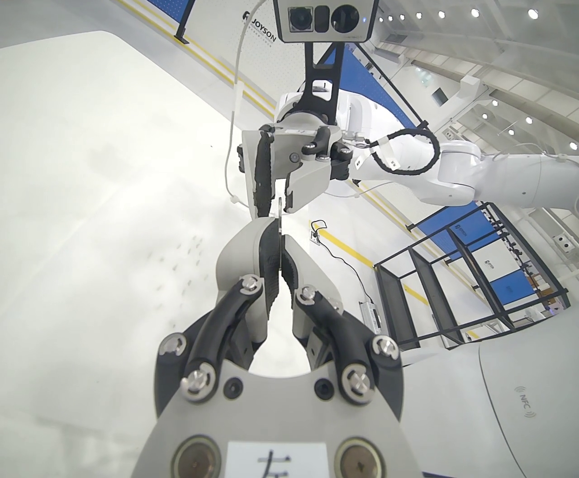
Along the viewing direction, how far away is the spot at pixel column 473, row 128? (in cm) 425.2 centimeters
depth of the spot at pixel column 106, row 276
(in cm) 20.4 centimeters
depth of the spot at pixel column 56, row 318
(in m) 0.165 meters
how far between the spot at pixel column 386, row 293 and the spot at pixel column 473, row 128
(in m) 4.735 meters
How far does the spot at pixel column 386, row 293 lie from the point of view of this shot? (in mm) 1988 millimeters
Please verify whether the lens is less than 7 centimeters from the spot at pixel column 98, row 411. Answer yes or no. no
